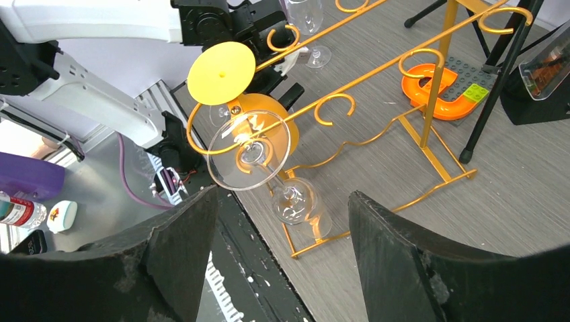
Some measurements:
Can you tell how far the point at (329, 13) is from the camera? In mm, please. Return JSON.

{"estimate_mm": 760}

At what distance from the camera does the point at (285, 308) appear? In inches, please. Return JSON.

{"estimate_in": 20}

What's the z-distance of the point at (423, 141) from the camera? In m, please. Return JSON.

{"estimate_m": 0.48}

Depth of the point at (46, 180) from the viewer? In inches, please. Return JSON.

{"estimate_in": 29}

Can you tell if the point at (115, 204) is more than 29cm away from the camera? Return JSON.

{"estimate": true}

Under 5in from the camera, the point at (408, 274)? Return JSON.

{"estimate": true}

